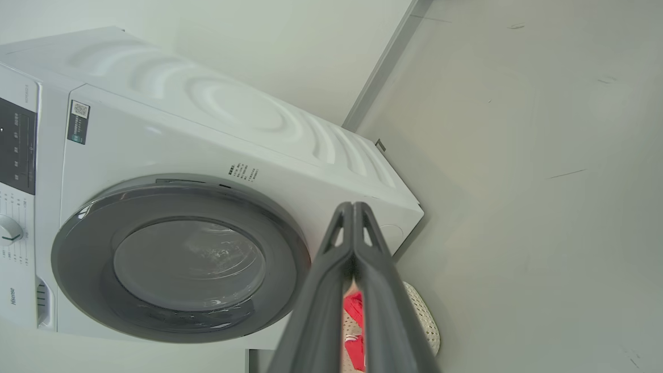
Estimate depth: pixel [209, 93]. A rough figure will do. Reply in plain English. Roughly 25 inches from the viewpoint.
Depth-wise, which is further back, pixel [474, 118] or pixel [644, 222]? Reply in plain English. The farther one is pixel [474, 118].
Pixel [229, 323] and pixel [188, 152]: which of them is farther from the lens? Reply in plain English. I'd go with pixel [229, 323].
depth of pixel [532, 72]
A rough figure will do. Reply in plain English. 22 inches or so.
Depth to pixel [296, 258], please. A rough figure will do. Reply in plain English. 22 inches or so.
